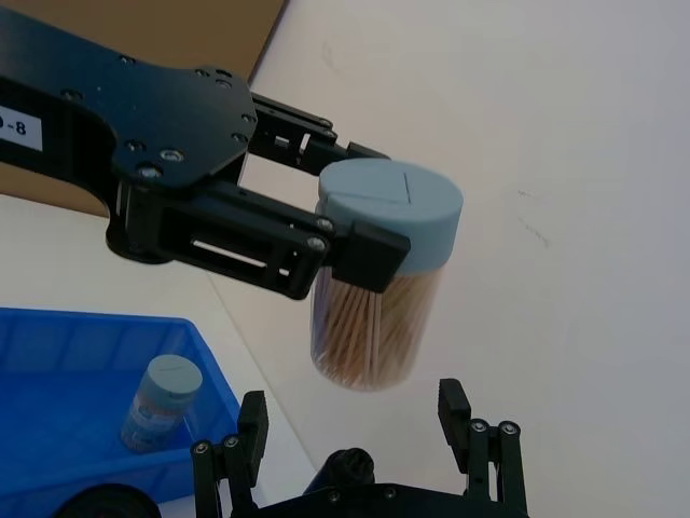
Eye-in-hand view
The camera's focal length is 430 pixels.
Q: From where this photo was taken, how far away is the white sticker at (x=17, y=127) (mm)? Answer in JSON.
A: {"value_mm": 126}
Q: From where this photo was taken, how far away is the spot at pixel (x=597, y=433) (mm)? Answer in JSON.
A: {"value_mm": 305}
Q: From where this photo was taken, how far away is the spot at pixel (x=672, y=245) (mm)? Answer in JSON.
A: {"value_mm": 296}
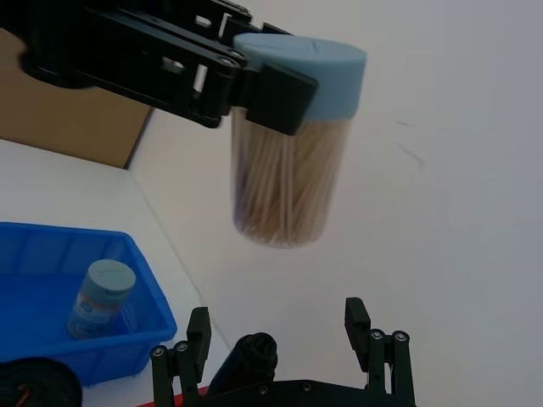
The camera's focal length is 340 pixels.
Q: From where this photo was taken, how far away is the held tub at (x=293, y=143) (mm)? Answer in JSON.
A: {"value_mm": 142}
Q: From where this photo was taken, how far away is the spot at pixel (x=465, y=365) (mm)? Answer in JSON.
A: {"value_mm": 282}
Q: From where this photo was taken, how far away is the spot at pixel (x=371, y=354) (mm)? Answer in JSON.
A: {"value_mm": 112}
